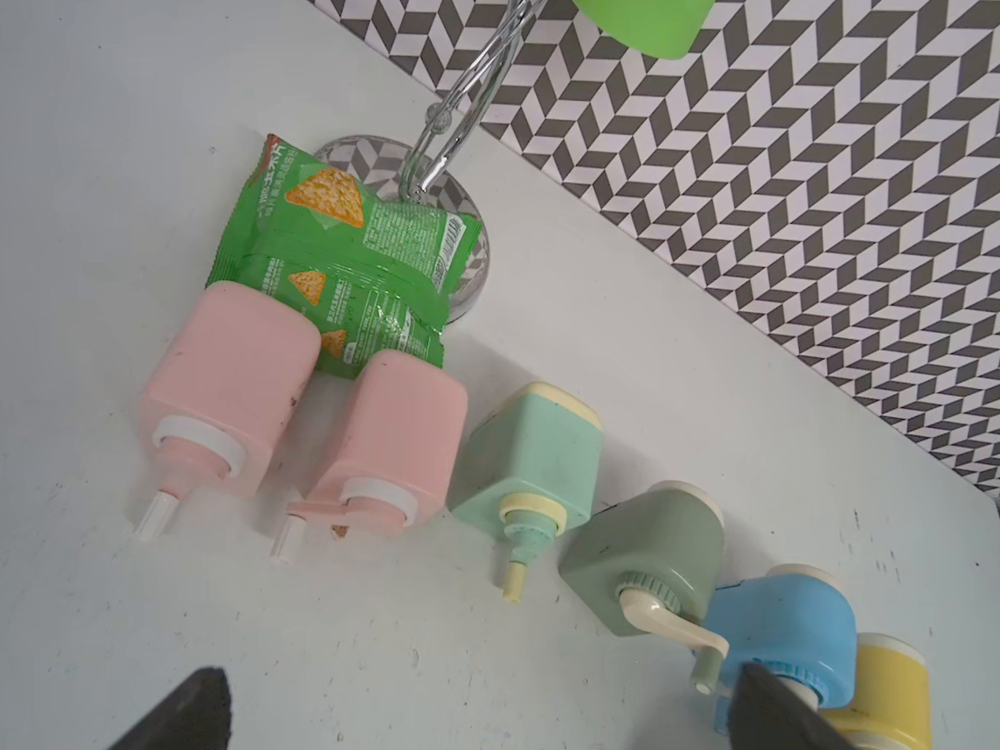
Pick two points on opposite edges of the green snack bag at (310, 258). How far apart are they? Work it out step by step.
True span ≈ 13.8 cm
Opposite edges: (227, 225), (450, 315)
Span in pixels = √((450 - 227)² + (315 - 225)²) = 240 px
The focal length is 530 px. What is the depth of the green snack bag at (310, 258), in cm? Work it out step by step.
Distance from the camera = focal length · true span / span in pixels = 530 · 13.8 / 240 = 30.5 cm
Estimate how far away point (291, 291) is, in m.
0.285
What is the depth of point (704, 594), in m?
0.285
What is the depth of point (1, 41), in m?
0.327
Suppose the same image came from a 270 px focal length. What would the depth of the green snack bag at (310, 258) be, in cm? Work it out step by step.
Distance from the camera = focal length · true span / span in pixels = 270 · 13.8 / 240 = 15.5 cm
